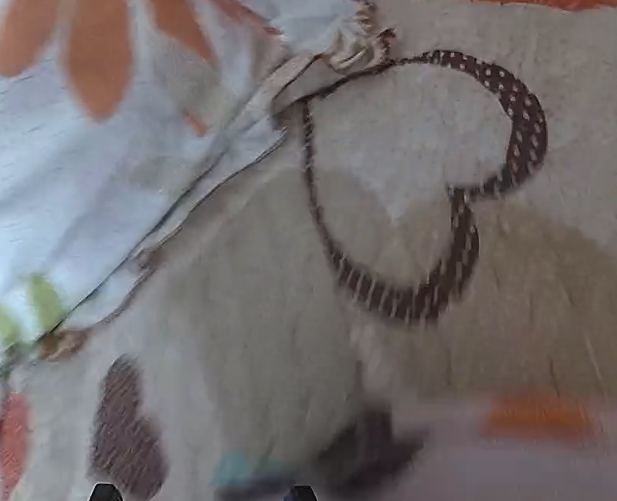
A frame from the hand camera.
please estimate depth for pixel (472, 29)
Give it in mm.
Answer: 183 millimetres
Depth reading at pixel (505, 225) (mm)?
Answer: 148 millimetres
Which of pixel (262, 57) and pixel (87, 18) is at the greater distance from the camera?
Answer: Pixel (262, 57)
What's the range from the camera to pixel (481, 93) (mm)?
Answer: 170 millimetres
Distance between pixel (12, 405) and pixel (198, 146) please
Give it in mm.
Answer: 264 millimetres
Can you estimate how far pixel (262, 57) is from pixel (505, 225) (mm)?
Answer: 149 millimetres
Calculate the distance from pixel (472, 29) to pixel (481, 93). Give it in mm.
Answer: 38 millimetres
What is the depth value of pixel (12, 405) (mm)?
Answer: 315 millimetres
